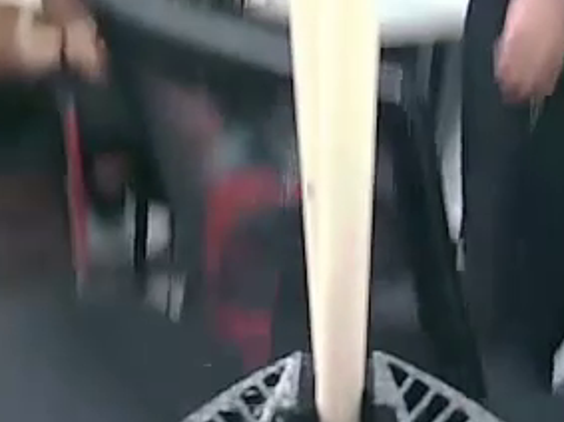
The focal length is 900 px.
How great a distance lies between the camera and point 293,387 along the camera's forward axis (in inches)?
4.77

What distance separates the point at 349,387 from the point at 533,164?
0.883 metres

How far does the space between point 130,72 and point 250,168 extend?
13.6 centimetres

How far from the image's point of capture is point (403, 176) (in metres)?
0.680

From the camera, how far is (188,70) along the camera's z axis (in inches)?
27.63

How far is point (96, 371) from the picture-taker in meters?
0.644

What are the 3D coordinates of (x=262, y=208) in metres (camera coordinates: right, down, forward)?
(-0.015, -0.002, 0.704)

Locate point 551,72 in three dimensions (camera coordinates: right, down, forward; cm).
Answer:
(27.5, -14.3, 90.7)

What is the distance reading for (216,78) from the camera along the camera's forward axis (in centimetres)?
69.0

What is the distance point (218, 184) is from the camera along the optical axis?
717 mm

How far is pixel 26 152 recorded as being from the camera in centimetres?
203.6

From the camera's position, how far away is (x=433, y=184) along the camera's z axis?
0.681 meters

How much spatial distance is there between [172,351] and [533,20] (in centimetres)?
48.7

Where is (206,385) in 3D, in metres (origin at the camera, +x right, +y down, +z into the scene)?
(-0.052, 0.121, 0.635)

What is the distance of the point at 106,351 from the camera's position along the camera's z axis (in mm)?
670
